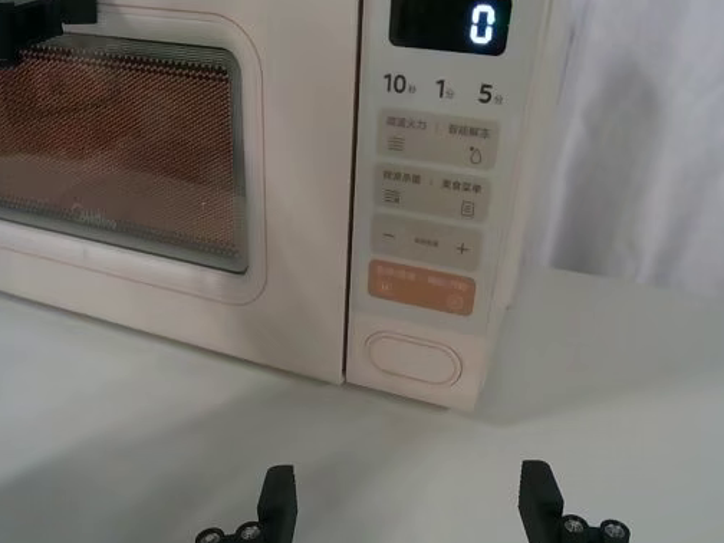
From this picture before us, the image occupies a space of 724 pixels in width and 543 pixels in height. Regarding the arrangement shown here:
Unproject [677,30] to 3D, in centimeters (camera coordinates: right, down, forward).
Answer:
(28.5, -21.7, 50.5)

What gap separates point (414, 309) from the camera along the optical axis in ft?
1.007

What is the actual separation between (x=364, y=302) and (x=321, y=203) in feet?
0.196

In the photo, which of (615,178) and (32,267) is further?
(615,178)

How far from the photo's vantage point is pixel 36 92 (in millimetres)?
340

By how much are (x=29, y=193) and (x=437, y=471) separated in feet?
1.030

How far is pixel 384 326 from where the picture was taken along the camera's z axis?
31.8cm

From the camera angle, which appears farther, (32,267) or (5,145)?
(32,267)

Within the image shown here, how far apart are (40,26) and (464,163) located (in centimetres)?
20.0

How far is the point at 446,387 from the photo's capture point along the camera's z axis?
1.057 ft

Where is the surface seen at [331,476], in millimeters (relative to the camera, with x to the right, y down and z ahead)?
(-16, 108, 295)

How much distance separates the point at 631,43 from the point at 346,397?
1.386ft

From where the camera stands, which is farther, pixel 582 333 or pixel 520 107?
pixel 582 333

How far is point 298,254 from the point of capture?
320mm

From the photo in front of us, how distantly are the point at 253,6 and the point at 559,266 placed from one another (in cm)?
46.4

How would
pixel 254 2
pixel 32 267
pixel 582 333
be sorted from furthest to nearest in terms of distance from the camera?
pixel 582 333, pixel 32 267, pixel 254 2

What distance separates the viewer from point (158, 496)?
0.913 feet

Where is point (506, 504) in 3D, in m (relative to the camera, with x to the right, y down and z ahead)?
(0.074, 0.120, 0.283)

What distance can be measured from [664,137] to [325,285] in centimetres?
40.5

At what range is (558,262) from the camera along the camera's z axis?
2.054 ft

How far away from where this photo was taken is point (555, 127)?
57.1 centimetres

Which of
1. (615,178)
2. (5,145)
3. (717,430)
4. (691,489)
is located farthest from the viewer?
(615,178)

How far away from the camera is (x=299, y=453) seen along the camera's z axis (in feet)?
1.011
